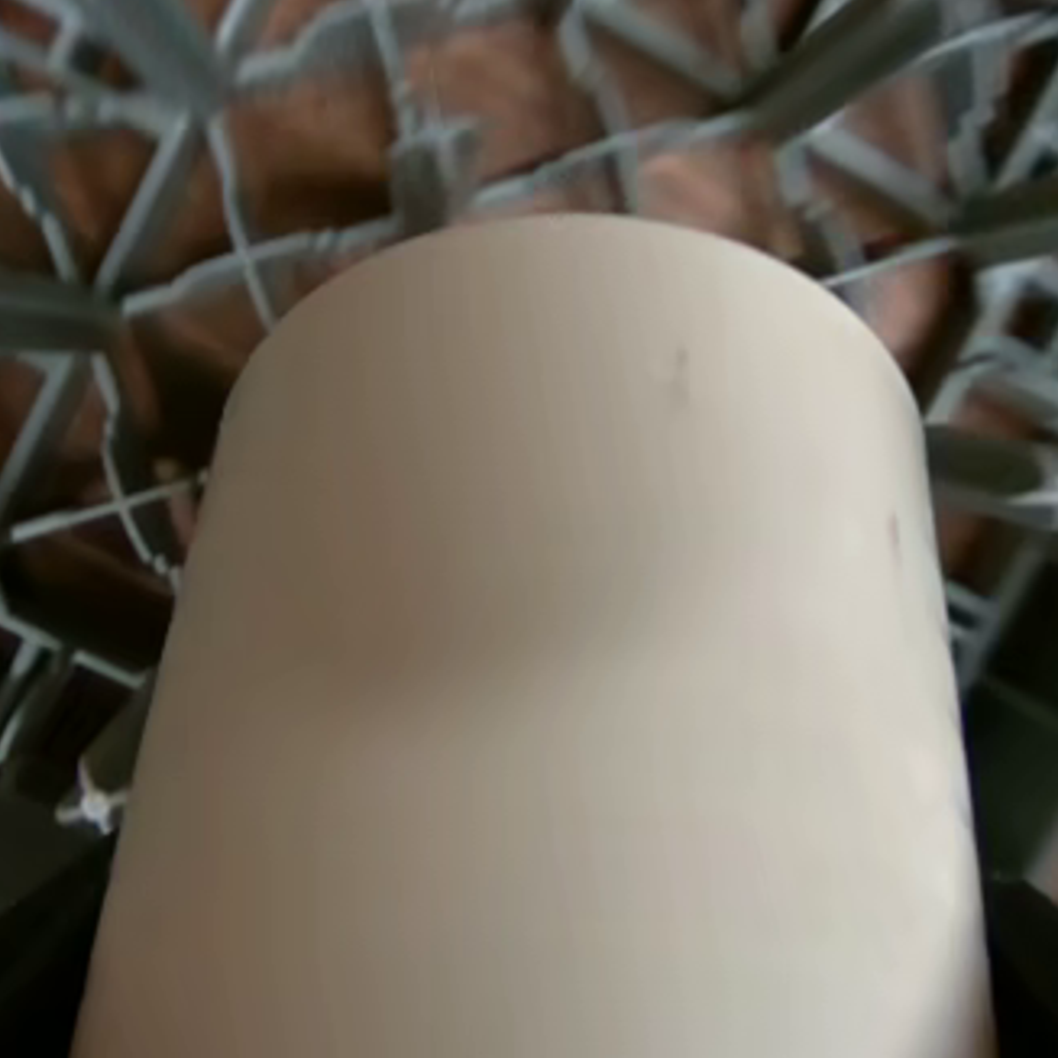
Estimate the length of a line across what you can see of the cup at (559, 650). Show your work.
True size ≈ 6.1 cm
Opposite edges: (166, 650), (949, 650)
Size in pixels = 949 - 166 = 783 px
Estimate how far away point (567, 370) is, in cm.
7.7
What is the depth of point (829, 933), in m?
0.063
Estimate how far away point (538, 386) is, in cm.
7.7
